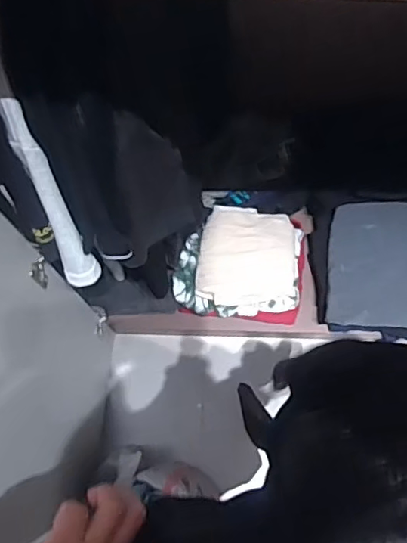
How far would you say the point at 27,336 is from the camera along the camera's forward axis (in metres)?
0.754

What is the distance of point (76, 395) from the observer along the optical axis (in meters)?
1.030

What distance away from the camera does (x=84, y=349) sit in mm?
1054

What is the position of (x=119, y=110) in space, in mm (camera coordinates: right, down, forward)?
(-92, -177, 612)

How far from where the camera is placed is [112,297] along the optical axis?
1223 mm

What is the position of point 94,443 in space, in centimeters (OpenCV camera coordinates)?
(-22.9, 36.4, 115.9)

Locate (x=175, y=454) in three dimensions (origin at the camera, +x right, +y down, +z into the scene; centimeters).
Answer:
(-6.2, 40.9, 121.2)

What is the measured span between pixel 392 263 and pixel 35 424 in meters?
0.792

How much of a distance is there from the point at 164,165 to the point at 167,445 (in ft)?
2.372

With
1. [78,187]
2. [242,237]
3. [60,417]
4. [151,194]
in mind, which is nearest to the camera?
[78,187]

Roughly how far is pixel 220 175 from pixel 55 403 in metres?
0.606

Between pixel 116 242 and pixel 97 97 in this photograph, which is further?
pixel 116 242

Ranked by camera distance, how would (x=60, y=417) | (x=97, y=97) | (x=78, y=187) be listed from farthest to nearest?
1. (x=60, y=417)
2. (x=78, y=187)
3. (x=97, y=97)

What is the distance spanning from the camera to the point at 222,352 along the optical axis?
128.7cm

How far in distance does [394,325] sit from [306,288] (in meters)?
0.214

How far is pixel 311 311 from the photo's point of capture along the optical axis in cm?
123.5

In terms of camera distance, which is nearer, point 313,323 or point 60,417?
point 60,417

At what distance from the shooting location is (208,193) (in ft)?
4.112

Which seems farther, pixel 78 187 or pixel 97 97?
pixel 78 187

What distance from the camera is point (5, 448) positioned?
2.268ft

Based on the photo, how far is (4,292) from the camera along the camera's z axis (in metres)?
0.675

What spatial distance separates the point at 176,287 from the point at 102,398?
298mm

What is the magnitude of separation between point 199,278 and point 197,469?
1.424ft
